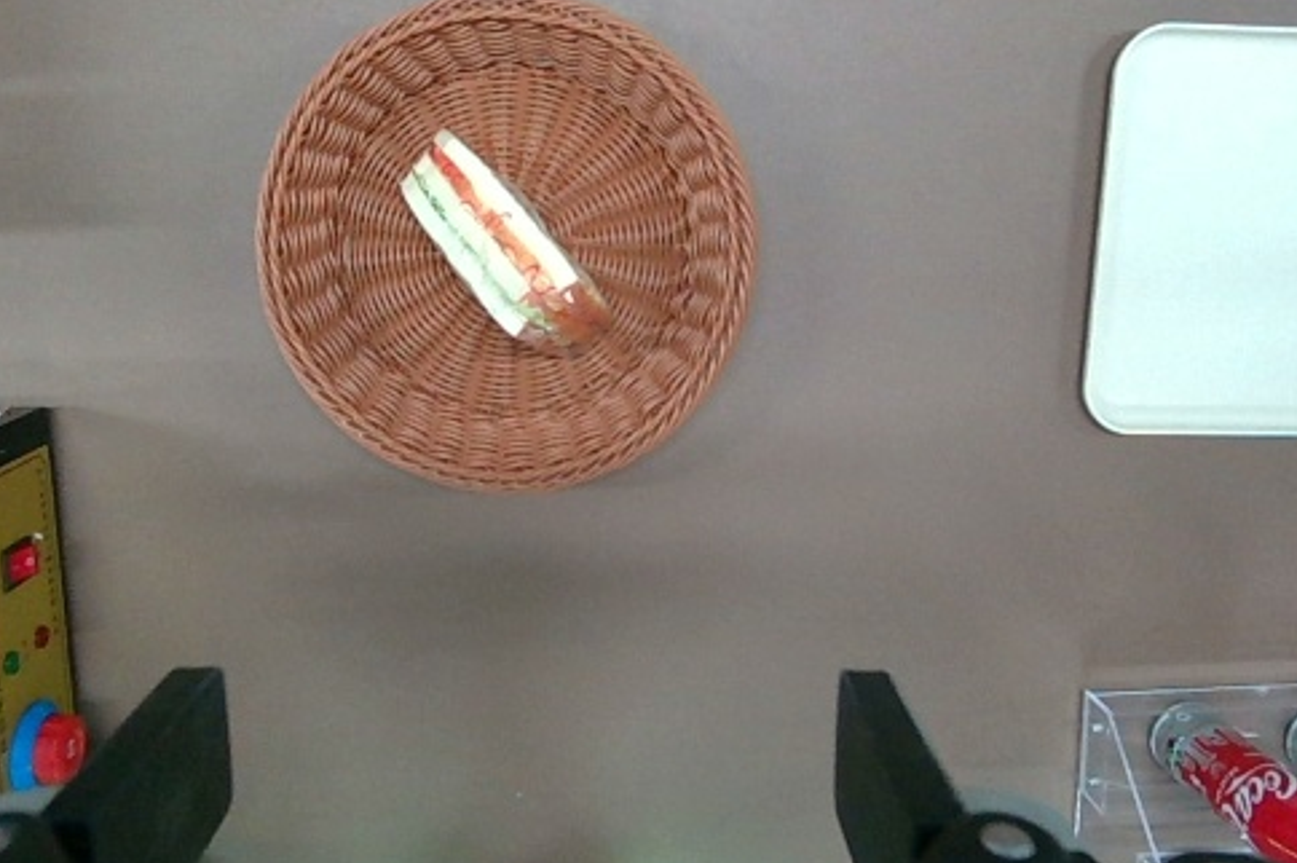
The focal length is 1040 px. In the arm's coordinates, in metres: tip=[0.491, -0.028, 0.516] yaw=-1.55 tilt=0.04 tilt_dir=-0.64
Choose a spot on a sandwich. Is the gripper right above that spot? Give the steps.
Sandwich: at (499, 234)
Spot straight below the gripper: (572, 342)
Gap right in the image ≈ -0.038 m
Gap up in the image ≈ 0.064 m
Image right, in the arm's axes = (cos(yaw), sin(yaw)) = (cos(-1.55), sin(-1.55)) = (0.021, -1.000)
Image up, in the arm's axes = (-sin(yaw), cos(yaw)) = (1.000, 0.021)
Move = gap right * image right + gap up * image up = -0.038 * (0.021, -1.000) + 0.064 * (1.000, 0.021) = (0.063, 0.039) m
Goal = tip + move = (0.491, -0.028) + (0.063, 0.039) = (0.554, 0.011) m
Distance to move = sqrt(0.063^2 + 0.039^2) = 0.074 m
Lined up (within 0.02 m)? 0.074 >= 0.02, so no
